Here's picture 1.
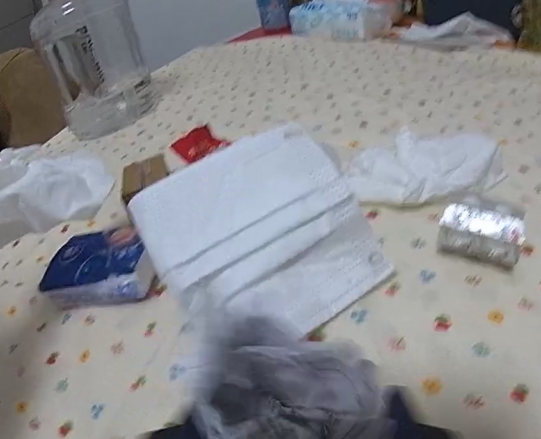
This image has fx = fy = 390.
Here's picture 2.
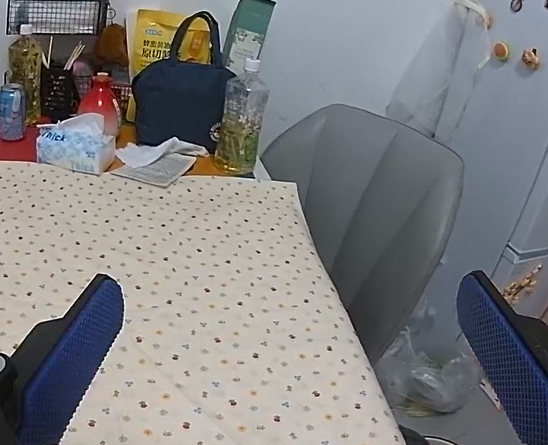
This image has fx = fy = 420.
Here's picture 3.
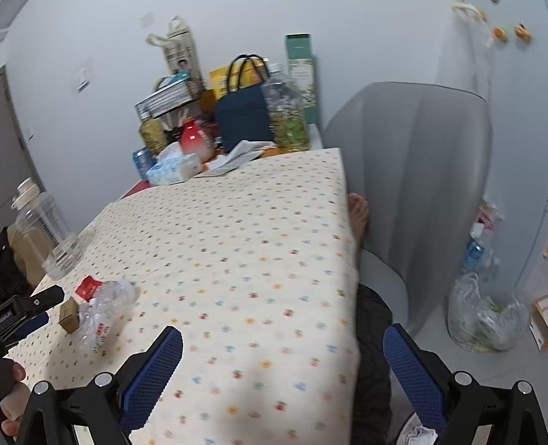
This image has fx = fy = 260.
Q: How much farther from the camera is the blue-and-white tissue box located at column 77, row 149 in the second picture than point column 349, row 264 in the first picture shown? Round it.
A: 0.52 m
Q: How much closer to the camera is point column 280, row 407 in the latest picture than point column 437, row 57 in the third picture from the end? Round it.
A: 0.31 m
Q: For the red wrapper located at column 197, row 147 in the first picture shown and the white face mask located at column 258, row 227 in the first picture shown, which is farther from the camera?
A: The red wrapper
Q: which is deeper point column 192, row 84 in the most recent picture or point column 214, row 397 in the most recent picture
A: Point column 192, row 84 in the most recent picture
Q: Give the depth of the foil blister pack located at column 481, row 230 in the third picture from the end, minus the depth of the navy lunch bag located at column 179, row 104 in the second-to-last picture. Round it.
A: -0.67 m
